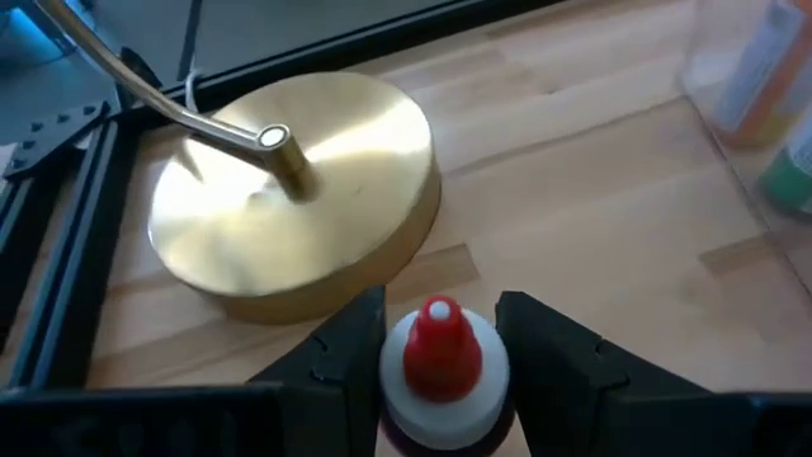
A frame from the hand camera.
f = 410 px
Hey, is the red-capped bottle at (x=442, y=362) within 17 mm of your fingertips right now? True or false?
false
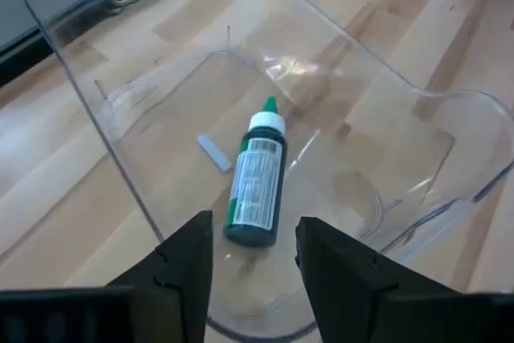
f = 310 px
Hey, is the dark food coloring bottle within 50 mm of your fingertips right now? True or false?
false
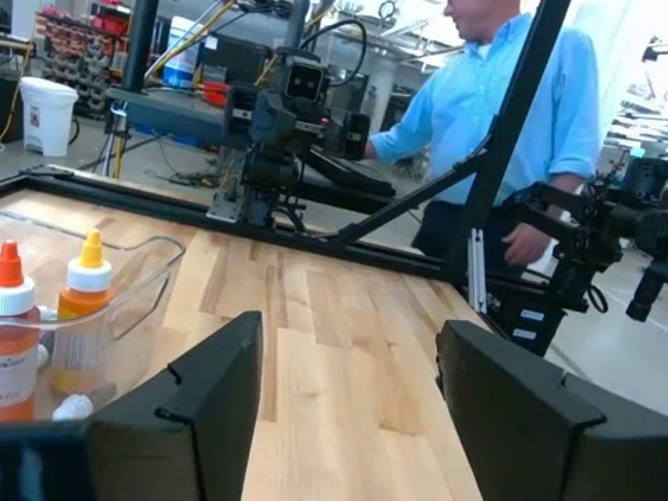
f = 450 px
Hey, is the food coloring bottles at (x=0, y=365) within 360 mm of your fingertips right now? True or false?
true
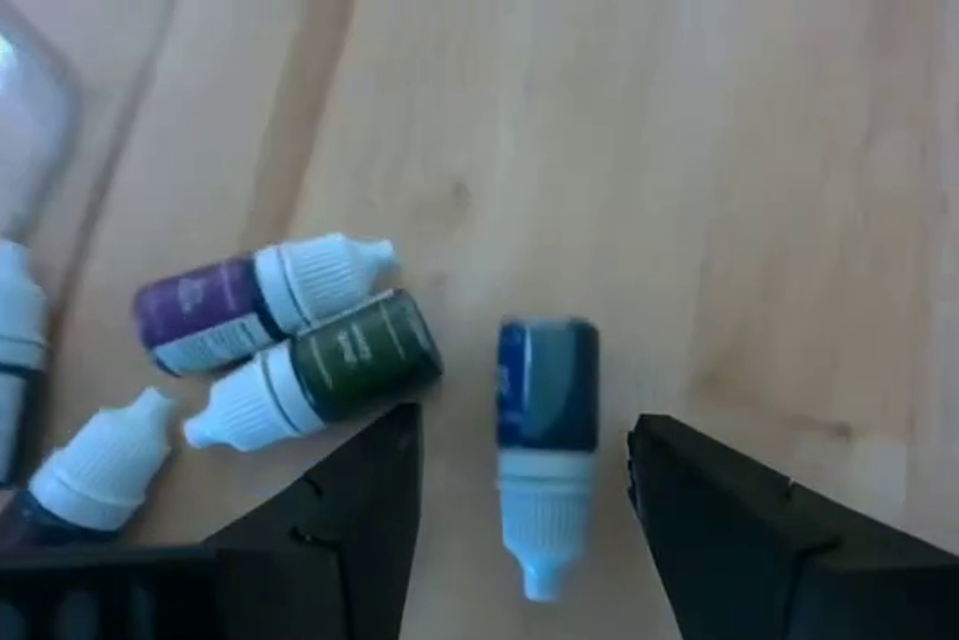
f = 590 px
Hey, is the blue-labelled food coloring bottle at (x=541, y=424) within 20 mm of your fingertips right now? True or false?
true
